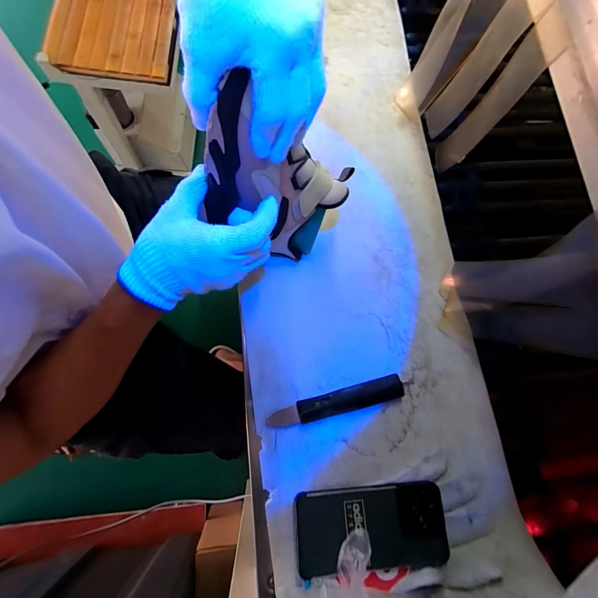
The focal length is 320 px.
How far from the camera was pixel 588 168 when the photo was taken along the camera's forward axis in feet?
0.90

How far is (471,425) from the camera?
1.310 ft

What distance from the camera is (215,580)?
726 millimetres

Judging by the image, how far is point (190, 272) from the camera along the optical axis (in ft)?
1.01

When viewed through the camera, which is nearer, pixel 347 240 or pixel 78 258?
pixel 78 258

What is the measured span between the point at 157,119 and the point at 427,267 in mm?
1012

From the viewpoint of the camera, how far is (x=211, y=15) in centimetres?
22.1

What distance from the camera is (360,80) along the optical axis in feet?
1.68

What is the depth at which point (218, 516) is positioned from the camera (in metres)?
0.89

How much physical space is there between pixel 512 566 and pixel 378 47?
73.6 cm

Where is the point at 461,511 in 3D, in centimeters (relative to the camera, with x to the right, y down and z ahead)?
(18.9, 24.8, 37.5)

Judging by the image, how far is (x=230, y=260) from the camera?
1.015 ft

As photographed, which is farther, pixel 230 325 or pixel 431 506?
pixel 230 325

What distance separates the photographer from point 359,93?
0.51m

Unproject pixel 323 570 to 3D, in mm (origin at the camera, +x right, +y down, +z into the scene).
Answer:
(26, 283, 336)

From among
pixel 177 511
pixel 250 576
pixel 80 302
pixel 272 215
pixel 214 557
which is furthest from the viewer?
pixel 177 511

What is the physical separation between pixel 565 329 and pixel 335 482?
0.934 ft

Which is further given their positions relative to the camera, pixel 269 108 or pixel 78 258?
pixel 78 258

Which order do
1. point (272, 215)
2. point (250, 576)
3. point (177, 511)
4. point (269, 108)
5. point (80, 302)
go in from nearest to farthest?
point (269, 108) < point (272, 215) < point (80, 302) < point (250, 576) < point (177, 511)

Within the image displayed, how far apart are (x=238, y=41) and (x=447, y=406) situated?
429 mm

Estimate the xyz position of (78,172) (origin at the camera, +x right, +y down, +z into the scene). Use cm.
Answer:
(-22.7, -13.1, 33.2)

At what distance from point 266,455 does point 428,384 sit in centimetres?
21.9

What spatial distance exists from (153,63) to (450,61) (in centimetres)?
69.4
